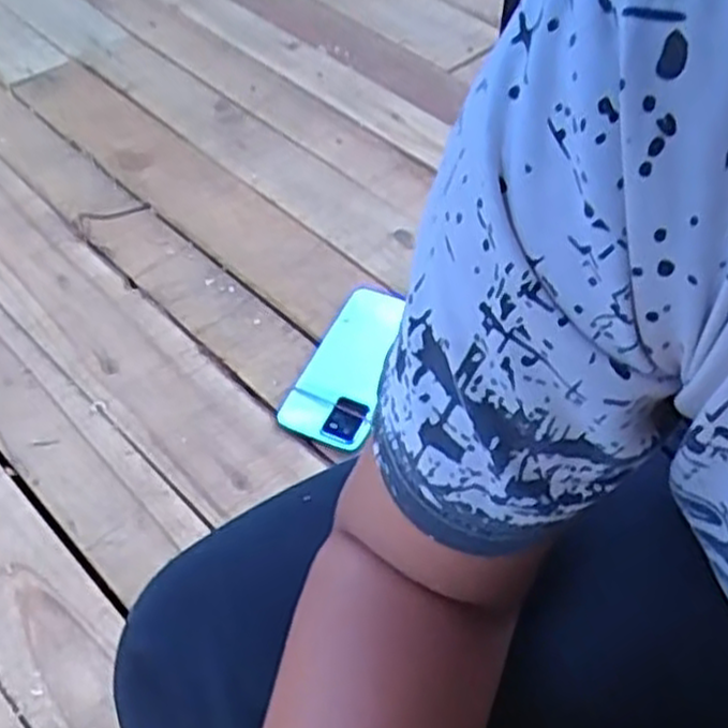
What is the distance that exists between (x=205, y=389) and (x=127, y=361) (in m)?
0.079

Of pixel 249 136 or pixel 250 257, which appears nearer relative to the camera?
pixel 250 257

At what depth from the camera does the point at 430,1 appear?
1.167m

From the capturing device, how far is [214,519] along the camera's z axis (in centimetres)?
65.7

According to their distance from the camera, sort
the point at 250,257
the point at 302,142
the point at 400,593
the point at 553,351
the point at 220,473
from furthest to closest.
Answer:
the point at 302,142, the point at 250,257, the point at 220,473, the point at 400,593, the point at 553,351

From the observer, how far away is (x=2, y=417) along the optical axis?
0.706 m

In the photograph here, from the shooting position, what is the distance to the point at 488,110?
0.251m

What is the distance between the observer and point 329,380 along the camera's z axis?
0.716m

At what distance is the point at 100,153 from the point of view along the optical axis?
37.60 inches

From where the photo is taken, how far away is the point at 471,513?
1.072 feet

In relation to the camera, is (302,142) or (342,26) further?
(342,26)

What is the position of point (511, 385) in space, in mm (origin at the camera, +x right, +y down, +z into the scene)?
(48, 7, 281)

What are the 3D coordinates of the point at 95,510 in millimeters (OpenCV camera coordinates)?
(-206, 113, 655)

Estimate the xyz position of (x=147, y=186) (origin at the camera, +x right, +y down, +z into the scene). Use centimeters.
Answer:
(-23.3, -19.2, 91.9)

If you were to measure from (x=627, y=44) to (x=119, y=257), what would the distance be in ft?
2.337

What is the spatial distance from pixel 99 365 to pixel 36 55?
598mm

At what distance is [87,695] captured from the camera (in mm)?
558

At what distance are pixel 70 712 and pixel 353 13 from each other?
35.75 inches

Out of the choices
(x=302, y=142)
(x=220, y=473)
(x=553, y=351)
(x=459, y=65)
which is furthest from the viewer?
(x=459, y=65)

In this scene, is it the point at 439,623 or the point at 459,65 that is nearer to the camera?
the point at 439,623

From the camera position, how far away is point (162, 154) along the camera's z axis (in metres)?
0.971

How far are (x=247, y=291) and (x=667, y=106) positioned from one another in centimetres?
63.1

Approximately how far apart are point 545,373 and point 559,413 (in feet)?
0.060
